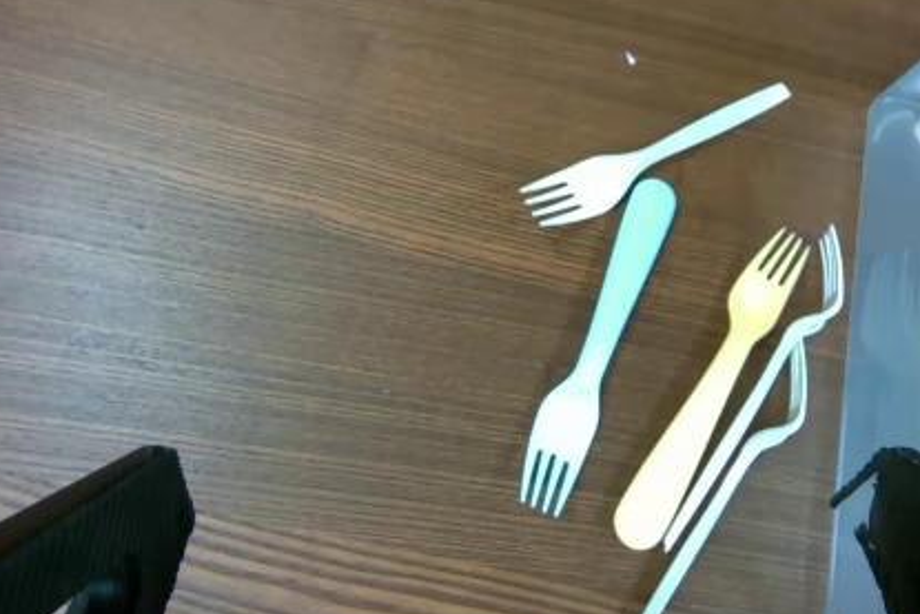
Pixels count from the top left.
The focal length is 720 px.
How far is the white fork at <573, 193> beyond where the jaws currently end, along the gripper axis?
Answer:
I'd say 23.9 centimetres.
For this image, determine the depth of the yellow fork at <765, 282>.
Answer:
Approximately 33.8 centimetres.
Is the pointing axis of your fingers within 4 centimetres of the white fork at <573, 193>? Write 1 for yes and 0 for no.
Answer:
0
Looking at the image, is the yellow fork at <765, 282> situated on the gripper's left or right?
Answer:
The yellow fork at <765, 282>? right.
